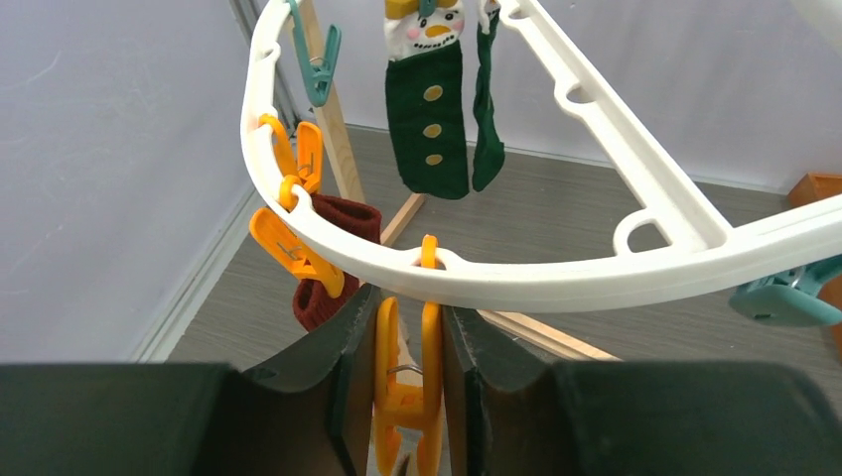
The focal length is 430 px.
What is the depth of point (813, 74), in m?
0.513
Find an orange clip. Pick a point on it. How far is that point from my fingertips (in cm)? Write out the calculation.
Where the fingertips would meet: pixel (407, 295), depth ≈ 14.9 cm
Orange clip: pixel (308, 267), depth ≈ 18.9 cm
Forward = object depth − fingertip depth = 18.9 − 14.9 = 4.0 cm
Right of the fingertips ≈ -4.4 cm
Down from the fingertips ≈ -0.8 cm
Distance = √(forward² + right² + down²) = √(4.0² + (-4.4)² + (-0.8)²) = 6.0 cm
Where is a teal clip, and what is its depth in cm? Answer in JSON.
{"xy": [775, 299], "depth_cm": 11.9}
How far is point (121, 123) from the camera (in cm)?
52.9
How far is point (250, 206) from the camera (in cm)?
70.8
